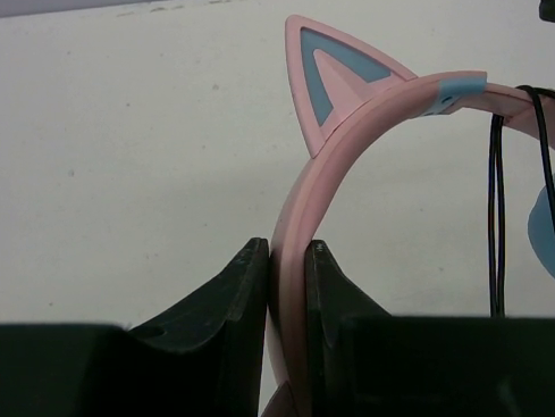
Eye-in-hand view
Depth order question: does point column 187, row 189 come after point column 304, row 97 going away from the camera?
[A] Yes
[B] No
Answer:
A
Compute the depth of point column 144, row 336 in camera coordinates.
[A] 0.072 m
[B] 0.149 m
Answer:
A
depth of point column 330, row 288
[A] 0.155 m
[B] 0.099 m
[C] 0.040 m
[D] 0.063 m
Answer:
B
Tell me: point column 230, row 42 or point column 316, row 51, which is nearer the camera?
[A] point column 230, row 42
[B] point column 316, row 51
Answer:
B
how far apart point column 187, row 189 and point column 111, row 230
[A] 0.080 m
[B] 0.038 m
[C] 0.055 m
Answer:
A
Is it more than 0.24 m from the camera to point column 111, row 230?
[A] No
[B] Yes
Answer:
B
